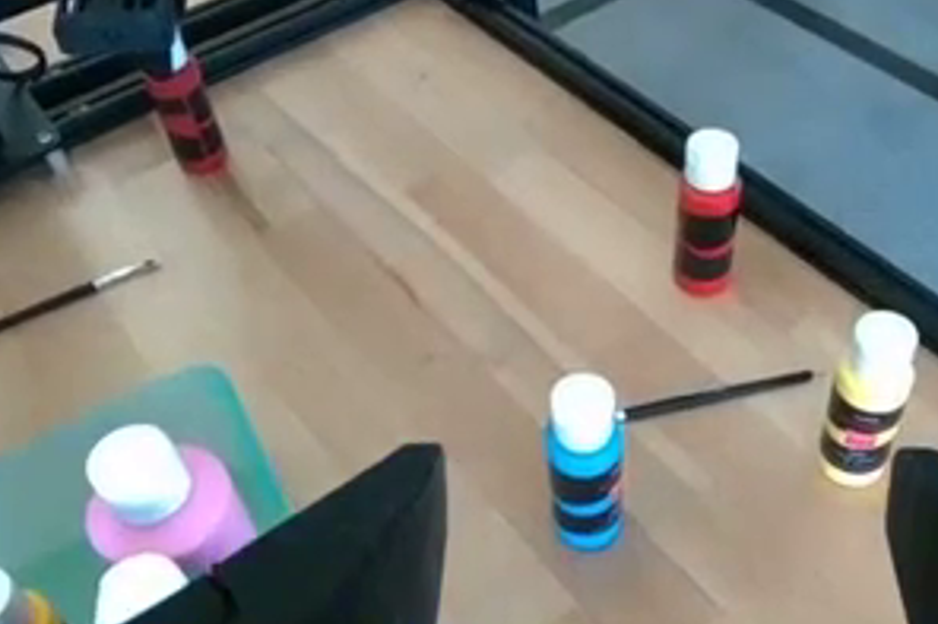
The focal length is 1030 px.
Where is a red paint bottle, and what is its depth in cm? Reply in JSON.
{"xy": [175, 87], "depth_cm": 63.4}
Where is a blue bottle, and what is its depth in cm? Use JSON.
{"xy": [581, 435], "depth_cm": 42.3}
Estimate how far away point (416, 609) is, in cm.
9.3
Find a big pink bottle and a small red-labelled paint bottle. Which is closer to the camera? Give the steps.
Big pink bottle: at (166, 508), depth ≈ 33.9 cm
Small red-labelled paint bottle: at (708, 194), depth ≈ 54.3 cm
Comparison: 33.9 < 54.3
Closer to the camera: big pink bottle
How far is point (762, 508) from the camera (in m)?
0.504
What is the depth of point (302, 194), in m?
0.667
